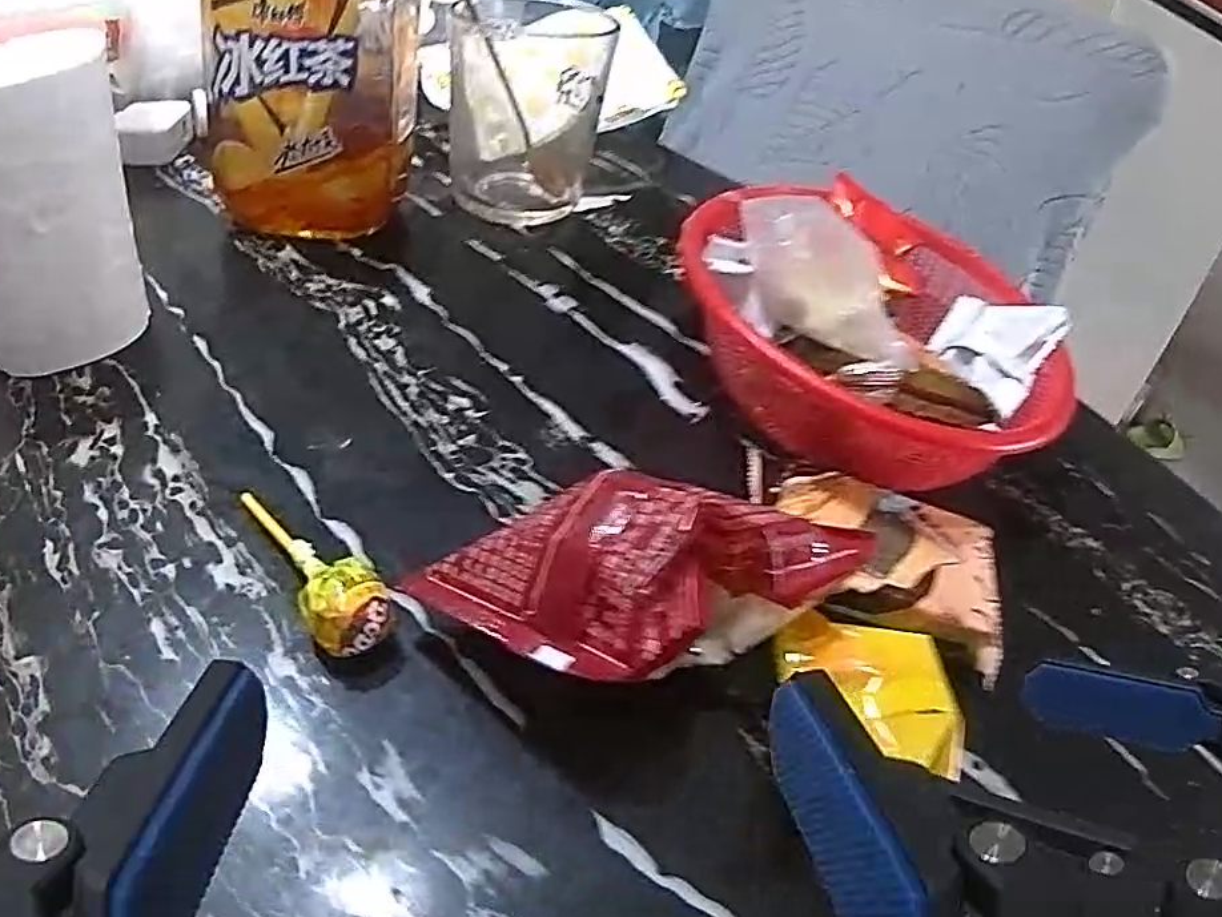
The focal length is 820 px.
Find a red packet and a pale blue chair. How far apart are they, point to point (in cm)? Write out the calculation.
Red packet: pixel (622, 578), depth ≈ 18.9 cm
Pale blue chair: pixel (913, 91), depth ≈ 58.8 cm
Offset in the image plane ≈ 46.8 cm
Depth offset = 58.8 − 18.9 = 39.9 cm
Distance = √(offset in the image plane² + depth offset²) = √(46.8² + 39.9²) = 61.5 cm
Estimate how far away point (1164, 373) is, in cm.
180.9
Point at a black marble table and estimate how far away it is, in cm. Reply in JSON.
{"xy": [302, 889], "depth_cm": 18.1}
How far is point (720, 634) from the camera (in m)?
0.21
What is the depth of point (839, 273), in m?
0.25
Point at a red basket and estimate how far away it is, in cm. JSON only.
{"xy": [895, 446], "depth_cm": 25.6}
